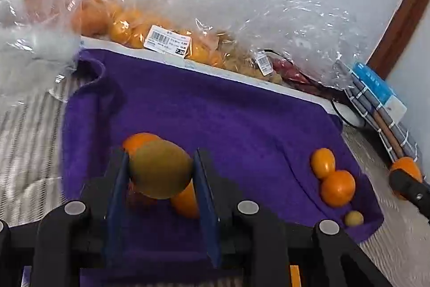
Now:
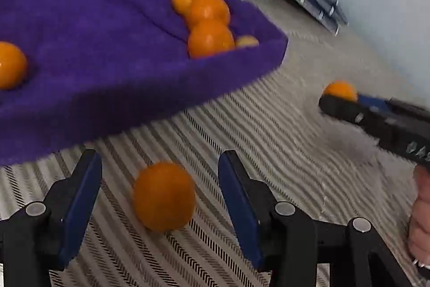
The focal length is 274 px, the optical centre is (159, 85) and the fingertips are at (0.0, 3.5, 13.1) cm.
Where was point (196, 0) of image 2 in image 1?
[333, 174]
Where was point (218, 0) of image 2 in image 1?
[350, 179]
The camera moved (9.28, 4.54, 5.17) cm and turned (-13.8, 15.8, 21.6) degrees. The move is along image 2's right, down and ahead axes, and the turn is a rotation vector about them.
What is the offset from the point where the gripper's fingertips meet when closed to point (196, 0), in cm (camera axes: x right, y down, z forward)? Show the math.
Same point in image 1: (333, 174)
Lens distortion: too large to triangulate
Depth ≈ 24.0 cm
Right of the camera ≈ 3.4 cm
Down from the camera ≈ -7.7 cm
From the fingertips = (right, down, depth) − fingertips = (3.4, -7.7, 24.0) − (0.0, 3.5, 13.1) = (3.4, -11.2, 10.9) cm
Between the fingers? no
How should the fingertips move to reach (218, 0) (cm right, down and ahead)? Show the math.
Same point in image 1: (350, 179)
Lens distortion: too large to triangulate
Depth ≈ 23.9 cm
Right of the camera ≈ 5.5 cm
Down from the camera ≈ -7.8 cm
From the fingertips = (right, down, depth) − fingertips = (5.5, -7.8, 23.9) − (0.0, 3.5, 13.1) = (5.5, -11.3, 10.8) cm
Between the fingers? no
